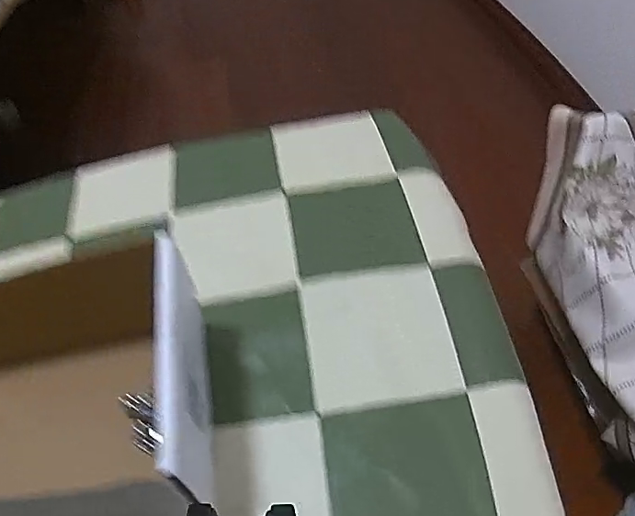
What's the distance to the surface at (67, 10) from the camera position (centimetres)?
It's roughly 194.9 cm from the lens.
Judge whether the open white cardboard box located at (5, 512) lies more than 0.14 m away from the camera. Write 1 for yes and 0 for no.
1
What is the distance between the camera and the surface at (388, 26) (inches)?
The camera is 59.1 in from the surface at (388, 26).
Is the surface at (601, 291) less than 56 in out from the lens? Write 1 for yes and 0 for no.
1
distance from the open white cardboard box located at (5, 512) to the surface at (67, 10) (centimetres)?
Roughly 224.4 cm.
